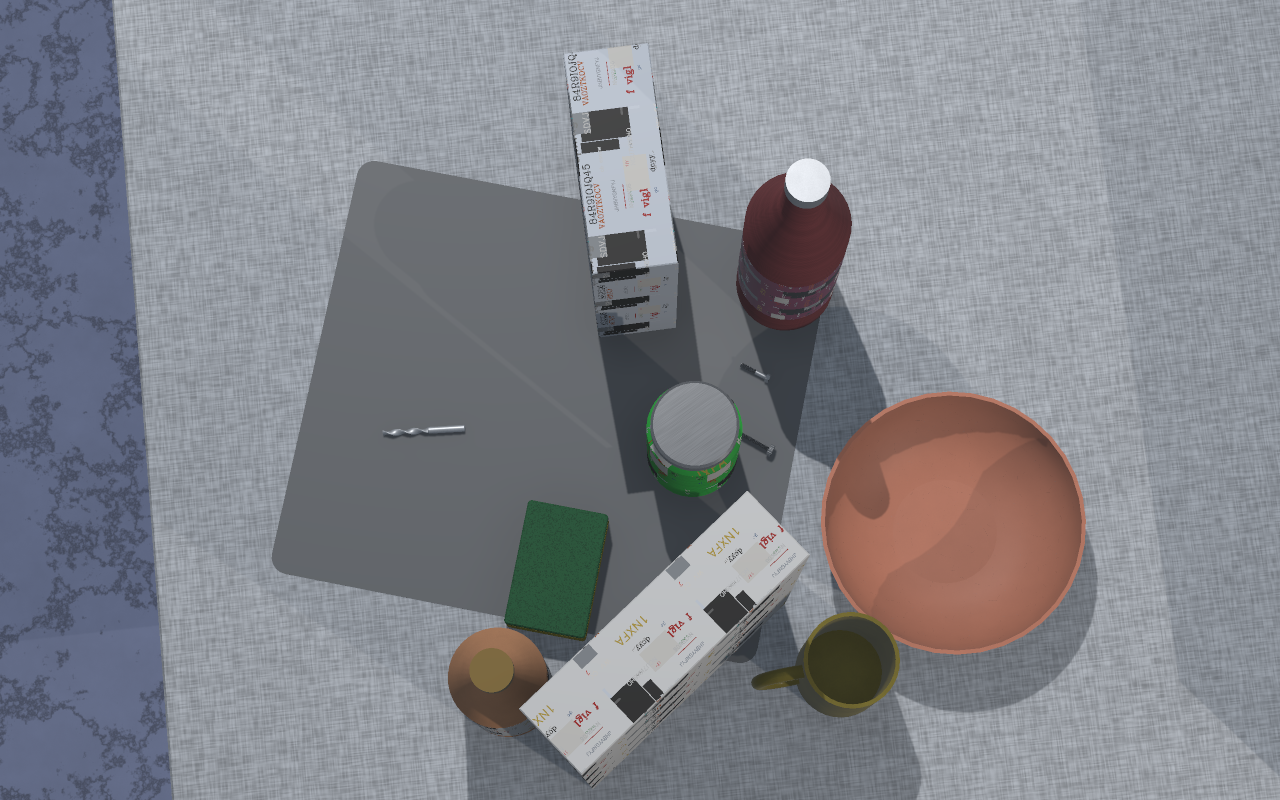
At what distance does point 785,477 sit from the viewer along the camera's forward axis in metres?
1.935

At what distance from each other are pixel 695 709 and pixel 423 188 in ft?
1.508

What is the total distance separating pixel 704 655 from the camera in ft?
5.246

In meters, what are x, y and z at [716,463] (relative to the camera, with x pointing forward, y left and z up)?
(1.808, -0.055, -0.046)

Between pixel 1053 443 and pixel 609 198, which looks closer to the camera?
pixel 609 198

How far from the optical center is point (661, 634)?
5.253 feet

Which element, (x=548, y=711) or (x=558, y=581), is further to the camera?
(x=558, y=581)

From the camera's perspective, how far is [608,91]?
1.767 m

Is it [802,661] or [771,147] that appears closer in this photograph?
[802,661]

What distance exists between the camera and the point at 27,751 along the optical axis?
2575 millimetres

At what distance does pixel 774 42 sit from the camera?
1998mm

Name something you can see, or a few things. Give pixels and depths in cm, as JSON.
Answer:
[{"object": "box", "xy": [668, 640], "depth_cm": 160.0}, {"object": "bowl", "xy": [953, 522], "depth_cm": 192.4}]

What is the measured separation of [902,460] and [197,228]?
58.0 cm

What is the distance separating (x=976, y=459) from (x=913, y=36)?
13.56 inches

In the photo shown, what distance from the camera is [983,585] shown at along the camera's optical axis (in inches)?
75.34

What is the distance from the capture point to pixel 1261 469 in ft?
6.346

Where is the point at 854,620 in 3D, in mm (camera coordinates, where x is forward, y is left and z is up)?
(1830, -156, -161)

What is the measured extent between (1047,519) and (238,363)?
63.4cm
